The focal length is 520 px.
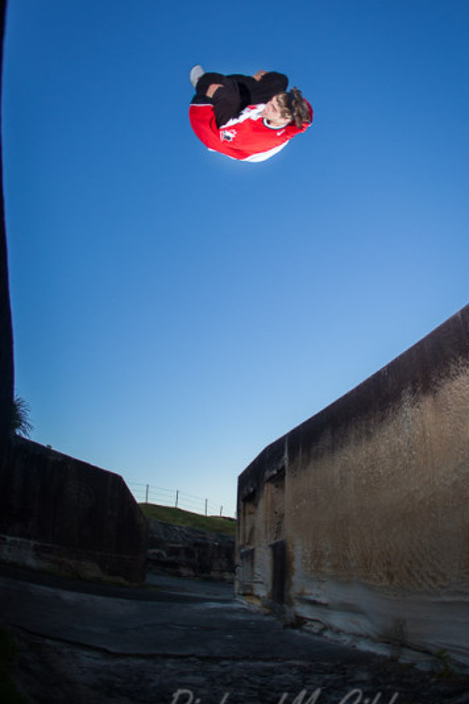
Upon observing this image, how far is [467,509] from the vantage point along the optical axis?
2064mm

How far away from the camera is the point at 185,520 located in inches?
741

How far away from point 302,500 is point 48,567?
3645mm

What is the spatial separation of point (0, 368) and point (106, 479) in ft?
21.2

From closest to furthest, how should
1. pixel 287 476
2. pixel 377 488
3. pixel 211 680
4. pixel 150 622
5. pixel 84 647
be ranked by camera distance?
pixel 211 680, pixel 84 647, pixel 377 488, pixel 150 622, pixel 287 476

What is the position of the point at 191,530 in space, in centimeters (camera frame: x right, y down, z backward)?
(-109, 458, -1326)

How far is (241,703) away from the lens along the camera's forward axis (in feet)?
5.46

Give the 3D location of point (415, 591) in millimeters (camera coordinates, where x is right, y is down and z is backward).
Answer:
(833, 1099, -2356)

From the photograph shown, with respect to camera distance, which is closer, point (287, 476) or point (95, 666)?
point (95, 666)

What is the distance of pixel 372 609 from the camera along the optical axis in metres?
2.74

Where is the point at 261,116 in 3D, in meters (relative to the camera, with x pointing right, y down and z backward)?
(0.20, -1.72, -3.80)

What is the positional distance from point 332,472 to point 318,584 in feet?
2.58

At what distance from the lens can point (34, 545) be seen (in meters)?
6.01

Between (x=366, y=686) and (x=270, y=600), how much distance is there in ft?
10.2

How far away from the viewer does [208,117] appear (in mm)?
3719

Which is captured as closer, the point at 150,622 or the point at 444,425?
the point at 444,425

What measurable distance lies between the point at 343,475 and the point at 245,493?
380 centimetres

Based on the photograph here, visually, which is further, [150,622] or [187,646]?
[150,622]

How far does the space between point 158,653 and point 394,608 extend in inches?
45.2

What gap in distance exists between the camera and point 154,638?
2.73m

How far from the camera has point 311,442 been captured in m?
3.94

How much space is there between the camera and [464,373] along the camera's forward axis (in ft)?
7.12

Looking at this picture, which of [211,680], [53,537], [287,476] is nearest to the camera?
[211,680]
